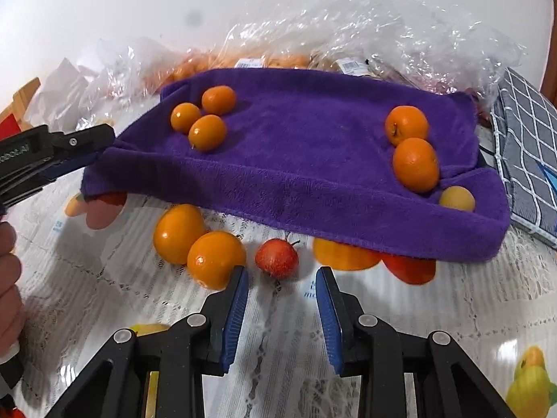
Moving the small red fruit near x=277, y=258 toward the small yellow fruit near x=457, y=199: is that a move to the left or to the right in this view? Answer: Right
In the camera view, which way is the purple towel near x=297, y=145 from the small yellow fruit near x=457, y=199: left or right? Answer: Left
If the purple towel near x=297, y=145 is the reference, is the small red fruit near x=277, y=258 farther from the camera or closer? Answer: Closer
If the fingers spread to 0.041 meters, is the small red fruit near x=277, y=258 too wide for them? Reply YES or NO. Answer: NO
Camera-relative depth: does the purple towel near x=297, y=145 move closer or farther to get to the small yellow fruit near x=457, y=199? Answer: Closer
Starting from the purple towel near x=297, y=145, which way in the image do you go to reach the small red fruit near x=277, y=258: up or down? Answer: Down
